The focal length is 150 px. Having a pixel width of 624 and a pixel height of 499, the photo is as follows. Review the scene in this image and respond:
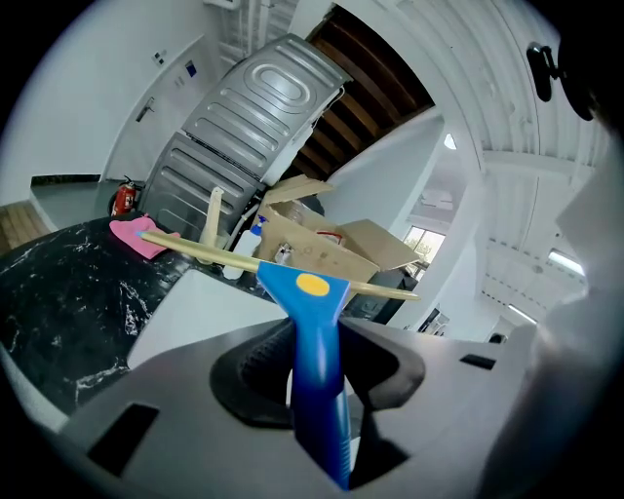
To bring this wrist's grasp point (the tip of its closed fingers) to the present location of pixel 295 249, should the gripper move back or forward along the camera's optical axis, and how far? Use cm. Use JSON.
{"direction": "forward", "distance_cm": 39.7}

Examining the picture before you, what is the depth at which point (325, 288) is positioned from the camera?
12.5cm

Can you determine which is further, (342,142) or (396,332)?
(342,142)

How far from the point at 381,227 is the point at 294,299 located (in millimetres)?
996

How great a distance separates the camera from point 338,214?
4.985 ft

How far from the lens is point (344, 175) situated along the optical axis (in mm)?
1928

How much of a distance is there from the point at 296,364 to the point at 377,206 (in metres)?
1.228

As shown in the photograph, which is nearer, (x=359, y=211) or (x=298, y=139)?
(x=298, y=139)

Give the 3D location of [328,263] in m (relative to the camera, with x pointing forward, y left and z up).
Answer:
(0.552, -0.060, -0.058)

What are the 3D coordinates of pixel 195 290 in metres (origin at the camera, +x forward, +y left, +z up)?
(0.272, 0.261, -0.096)

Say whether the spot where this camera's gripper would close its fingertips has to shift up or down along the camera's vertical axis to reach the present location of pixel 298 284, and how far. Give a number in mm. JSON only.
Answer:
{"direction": "up", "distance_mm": 23}

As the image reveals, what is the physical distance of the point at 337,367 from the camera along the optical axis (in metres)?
0.084

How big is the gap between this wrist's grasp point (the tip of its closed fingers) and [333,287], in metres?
0.028

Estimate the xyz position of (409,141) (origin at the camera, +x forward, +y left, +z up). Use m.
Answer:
(1.122, -0.973, 1.074)

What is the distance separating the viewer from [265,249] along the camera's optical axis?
19.21 inches

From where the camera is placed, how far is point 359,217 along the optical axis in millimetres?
1217

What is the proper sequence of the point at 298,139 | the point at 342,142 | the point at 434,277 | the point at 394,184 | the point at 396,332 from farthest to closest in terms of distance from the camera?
the point at 342,142 → the point at 434,277 → the point at 394,184 → the point at 298,139 → the point at 396,332

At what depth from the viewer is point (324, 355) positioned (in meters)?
0.088

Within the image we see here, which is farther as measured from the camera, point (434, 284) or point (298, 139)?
point (434, 284)

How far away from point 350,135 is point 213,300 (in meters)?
1.998

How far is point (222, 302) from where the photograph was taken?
0.305m

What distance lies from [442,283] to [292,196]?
1524 millimetres

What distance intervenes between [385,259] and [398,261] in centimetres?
6.3

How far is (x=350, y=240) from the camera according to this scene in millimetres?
911

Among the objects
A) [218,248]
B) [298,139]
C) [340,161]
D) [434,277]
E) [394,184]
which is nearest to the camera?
[218,248]

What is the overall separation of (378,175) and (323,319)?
1546 mm

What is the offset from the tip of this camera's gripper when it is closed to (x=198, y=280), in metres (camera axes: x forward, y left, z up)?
(0.196, 0.289, -0.025)
